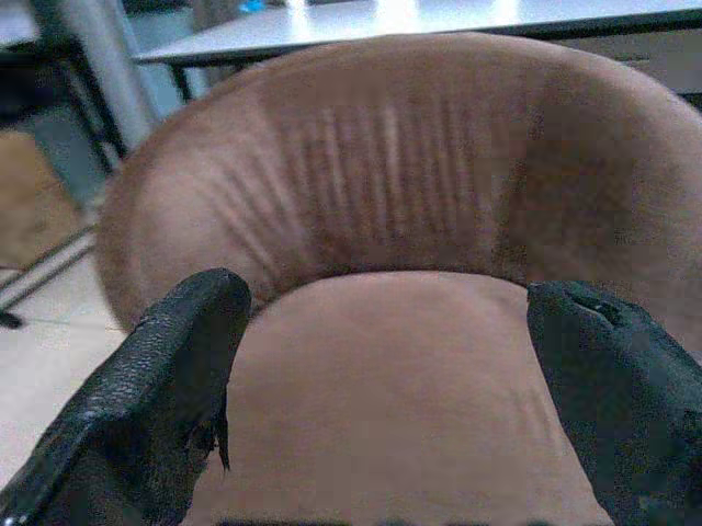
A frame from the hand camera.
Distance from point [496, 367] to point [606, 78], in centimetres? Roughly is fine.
Approximately 41 centimetres.
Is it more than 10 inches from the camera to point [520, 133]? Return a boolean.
True
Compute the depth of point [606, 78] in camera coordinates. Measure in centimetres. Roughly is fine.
Approximately 59 centimetres.
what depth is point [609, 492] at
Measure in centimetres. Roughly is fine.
Approximately 8 centimetres.
